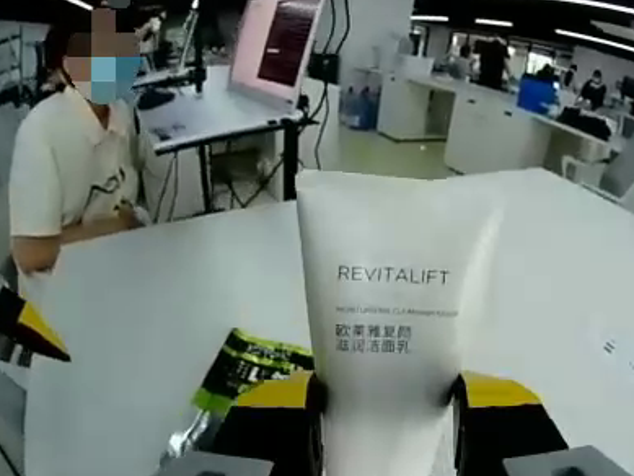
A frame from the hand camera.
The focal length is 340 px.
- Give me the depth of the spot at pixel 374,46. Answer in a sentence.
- The range from the camera to the spot at pixel 374,46 is 3.777 m.
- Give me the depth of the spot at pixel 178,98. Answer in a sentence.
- The range from the camera to the spot at pixel 178,98 is 0.726 m.
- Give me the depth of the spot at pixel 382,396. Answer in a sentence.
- The range from the camera to the spot at pixel 382,396 is 0.100 m.
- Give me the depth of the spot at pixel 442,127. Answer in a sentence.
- The range from the camera to the spot at pixel 442,127 is 3.538 m.
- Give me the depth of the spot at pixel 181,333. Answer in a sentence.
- The range from the camera to the spot at pixel 181,333 is 0.332 m.
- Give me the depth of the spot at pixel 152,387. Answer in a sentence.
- The range from the camera to the spot at pixel 152,387 is 0.271 m.
